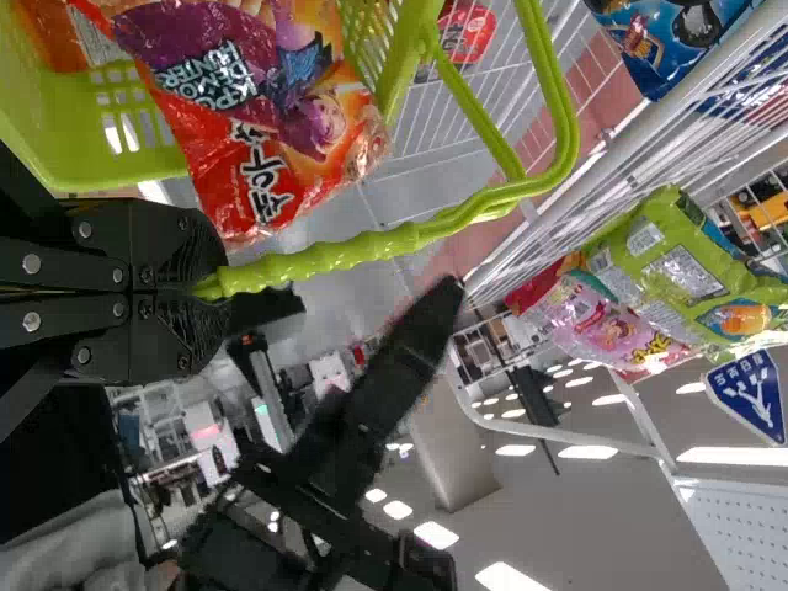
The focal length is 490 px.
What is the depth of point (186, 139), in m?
0.264
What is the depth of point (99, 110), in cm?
32.0
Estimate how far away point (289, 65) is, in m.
0.267
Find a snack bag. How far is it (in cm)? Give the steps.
Pixel: (277, 126)
Edges: (170, 124), (340, 34)
Apparent size = √((340 − 170)² + (124 − 34)²) = 192 px
Real size ≈ 11.2 cm
Depth = focal length × real size / apparent size = 490 × 11.2 / 192 = 28.6 cm
